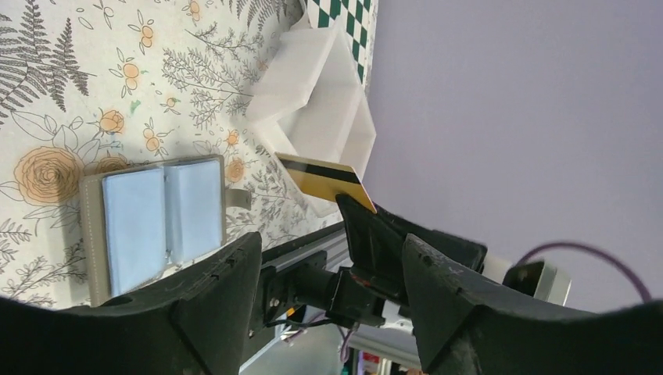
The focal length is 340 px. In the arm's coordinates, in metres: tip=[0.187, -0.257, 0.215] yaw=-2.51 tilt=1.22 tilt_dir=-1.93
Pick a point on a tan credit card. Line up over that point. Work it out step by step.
Tan credit card: at (325, 179)
Going straight down, the gripper lands at: (55, 178)
Offset right in the image ≈ 0.113 m
Offset up in the image ≈ -0.013 m
Image right, in the arm's axes = (cos(yaw), sin(yaw)) = (cos(-2.51), sin(-2.51)) = (-0.807, -0.590)
Image up, in the arm's axes = (-sin(yaw), cos(yaw)) = (0.590, -0.807)
Move = offset right · image right + offset up · image up = 0.113 · (-0.807, -0.590) + (-0.013) · (0.590, -0.807) = (-0.099, -0.056) m
Target = tip + move = (0.187, -0.257) + (-0.099, -0.056) = (0.088, -0.313) m
Length of the move = √((-0.099)² + (-0.056)²) = 0.114 m
Lined up before moving (within 0.02 m)? 0.114 ≥ 0.02, so no
